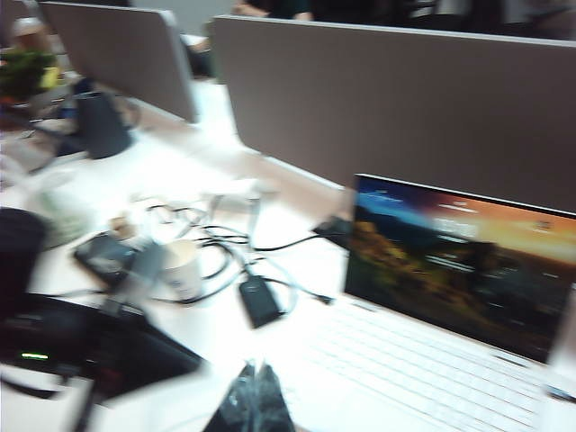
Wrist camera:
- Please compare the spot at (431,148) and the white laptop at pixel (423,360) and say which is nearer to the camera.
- the white laptop at pixel (423,360)
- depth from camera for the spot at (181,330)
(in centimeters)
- approximately 65.7 cm
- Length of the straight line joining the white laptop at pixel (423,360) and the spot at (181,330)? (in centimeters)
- approximately 36.9 cm
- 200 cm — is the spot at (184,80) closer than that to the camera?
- yes
